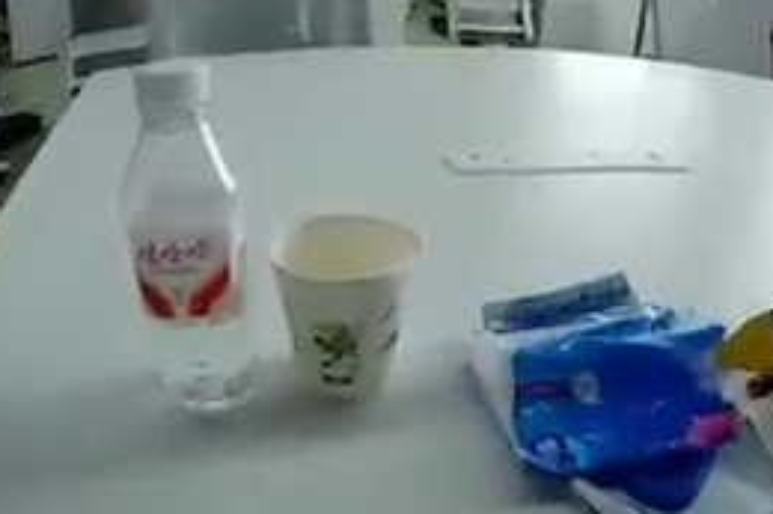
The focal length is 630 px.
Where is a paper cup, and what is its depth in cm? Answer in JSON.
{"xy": [343, 337], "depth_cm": 29.9}
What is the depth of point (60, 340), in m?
0.349
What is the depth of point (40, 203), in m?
0.499
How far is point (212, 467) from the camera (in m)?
0.286
